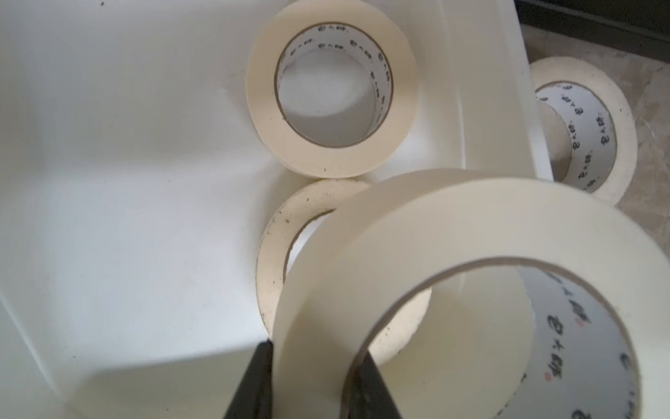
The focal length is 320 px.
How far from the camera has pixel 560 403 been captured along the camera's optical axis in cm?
11.1

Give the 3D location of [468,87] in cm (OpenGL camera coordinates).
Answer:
(8.4, 7.3, -20.5)

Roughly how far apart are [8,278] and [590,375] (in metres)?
0.285

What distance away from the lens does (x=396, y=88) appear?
21.6cm

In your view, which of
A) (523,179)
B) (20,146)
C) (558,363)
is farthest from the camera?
(20,146)

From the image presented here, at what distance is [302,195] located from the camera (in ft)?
0.681

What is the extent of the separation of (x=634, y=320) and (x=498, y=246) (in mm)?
40

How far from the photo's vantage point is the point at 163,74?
224 mm

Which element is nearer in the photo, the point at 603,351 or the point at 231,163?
the point at 603,351

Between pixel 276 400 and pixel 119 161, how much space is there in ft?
0.707

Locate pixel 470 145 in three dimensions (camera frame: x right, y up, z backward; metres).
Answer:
(0.088, 0.040, -0.215)

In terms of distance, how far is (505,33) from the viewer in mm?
170

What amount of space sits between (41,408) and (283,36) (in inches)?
10.26

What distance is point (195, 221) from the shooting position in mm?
231

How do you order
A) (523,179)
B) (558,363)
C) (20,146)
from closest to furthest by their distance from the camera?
1. (523,179)
2. (558,363)
3. (20,146)

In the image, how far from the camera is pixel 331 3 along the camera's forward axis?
0.679ft

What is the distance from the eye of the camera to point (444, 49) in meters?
0.215

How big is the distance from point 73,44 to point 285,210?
7.65 inches

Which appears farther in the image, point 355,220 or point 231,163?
point 231,163

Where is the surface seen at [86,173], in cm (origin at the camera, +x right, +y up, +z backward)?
(-17.8, 2.4, -21.8)

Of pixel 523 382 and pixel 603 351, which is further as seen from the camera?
pixel 523 382

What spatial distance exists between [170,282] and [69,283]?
67 millimetres

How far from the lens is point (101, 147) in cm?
21.9
